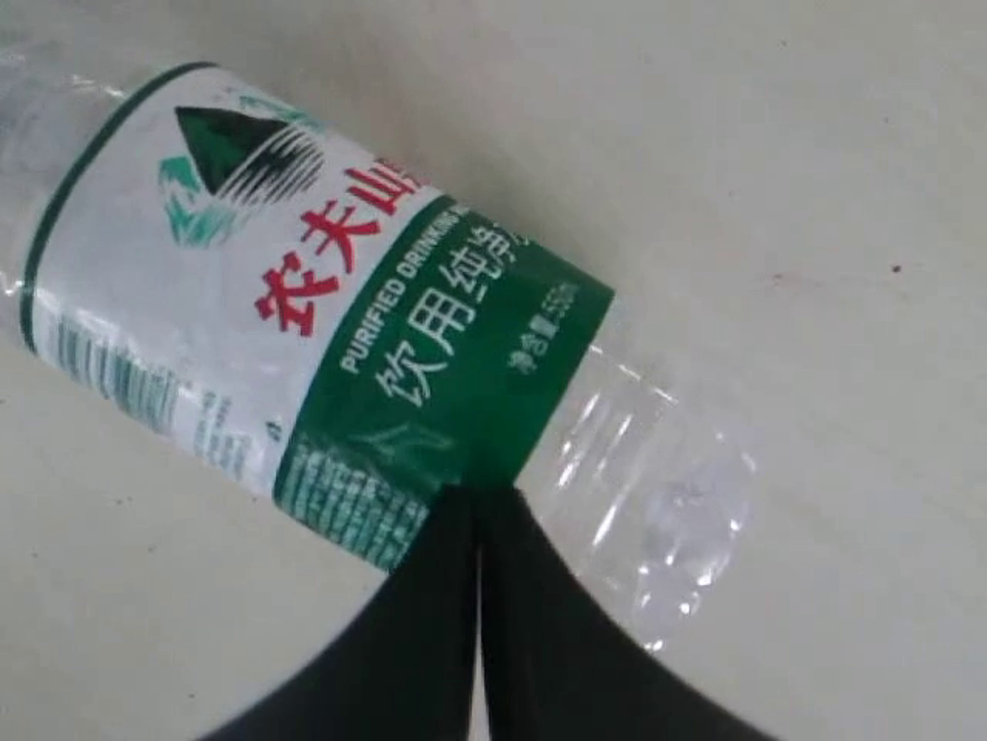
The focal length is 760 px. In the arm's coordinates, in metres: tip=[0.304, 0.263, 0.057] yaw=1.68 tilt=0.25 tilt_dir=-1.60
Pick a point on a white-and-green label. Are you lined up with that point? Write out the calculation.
White-and-green label: pixel (310, 309)
Going straight down, the gripper lands at: (549, 399)
Gap right in the picture ≈ -0.032 m
Gap up in the picture ≈ 0.033 m
Picture right, in the arm's axes = (cos(yaw), sin(yaw)) = (cos(1.68), sin(1.68)) = (-0.109, 0.994)
Picture up, in the arm's axes = (-sin(yaw), cos(yaw)) = (-0.994, -0.109)
Move = gap right · picture right + gap up · picture up = -0.032 · (-0.109, 0.994) + 0.033 · (-0.994, -0.109) = (-0.029, -0.035) m
Goal = tip + move = (0.304, 0.263) + (-0.029, -0.035) = (0.275, 0.228) m
Length of the move = √((-0.029)² + (-0.035)²) = 0.045 m
Lined up (within 0.02 m)? 0.045 ≥ 0.02, so no
